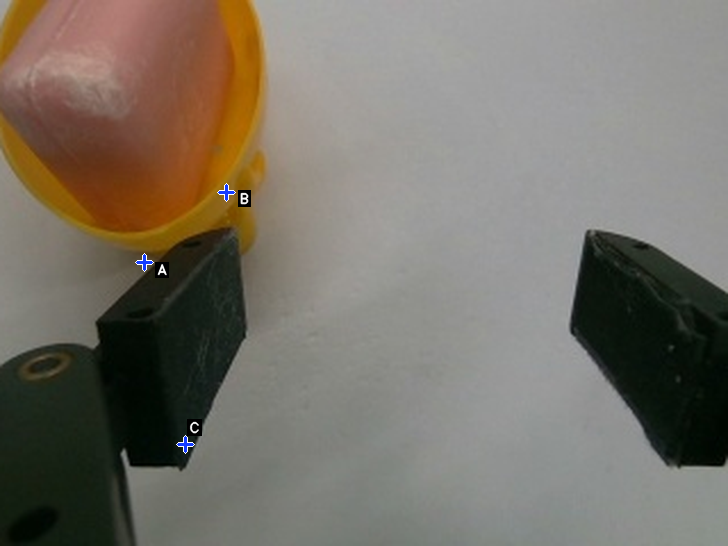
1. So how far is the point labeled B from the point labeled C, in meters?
From the point labeled B to the point labeled C it is 0.072 m.
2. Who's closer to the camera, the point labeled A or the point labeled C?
Of the point labeled A and the point labeled C, the camera is closer to the point labeled C.
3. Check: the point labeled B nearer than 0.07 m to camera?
No
